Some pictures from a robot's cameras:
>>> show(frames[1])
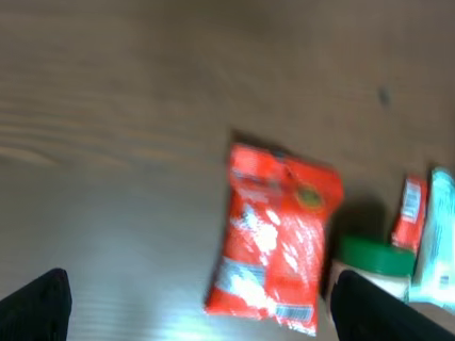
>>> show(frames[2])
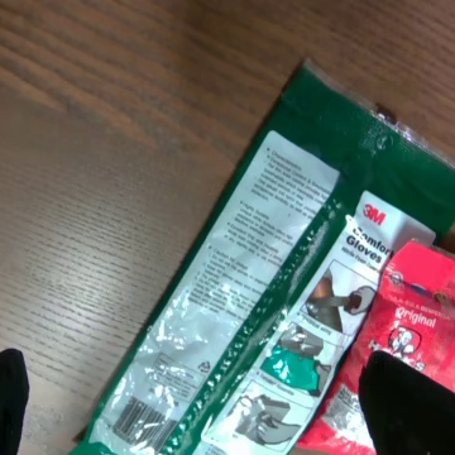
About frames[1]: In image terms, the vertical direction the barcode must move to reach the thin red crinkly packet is up.
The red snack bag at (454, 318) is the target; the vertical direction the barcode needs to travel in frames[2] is up.
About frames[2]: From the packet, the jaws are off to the left as seen in the photo.
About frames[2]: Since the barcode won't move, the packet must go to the left in the image to meet it.
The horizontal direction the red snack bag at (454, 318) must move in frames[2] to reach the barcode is left.
